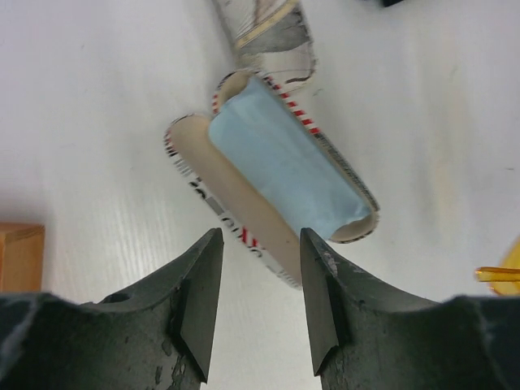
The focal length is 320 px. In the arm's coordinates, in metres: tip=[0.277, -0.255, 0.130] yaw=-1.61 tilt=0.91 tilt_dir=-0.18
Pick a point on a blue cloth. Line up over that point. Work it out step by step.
Blue cloth: at (261, 137)
Going straight down, the gripper lands at: (242, 224)
Error right in the image ≈ 0.017 m
Error up in the image ≈ 0.065 m
Image right, in the arm's axes = (cos(yaw), sin(yaw)) = (cos(-1.61), sin(-1.61)) = (-0.039, -0.999)
Image up, in the arm's axes = (-sin(yaw), cos(yaw)) = (0.999, -0.039)
Move = error right * image right + error up * image up = 0.017 * (-0.039, -0.999) + 0.065 * (0.999, -0.039) = (0.064, -0.020) m
Goal = tip + move = (0.277, -0.255) + (0.064, -0.020) = (0.341, -0.275) m
Distance to move = sqrt(0.064^2 + (-0.020)^2) = 0.067 m
Lined up already (within 0.02 m)? 0.067 >= 0.02, so no
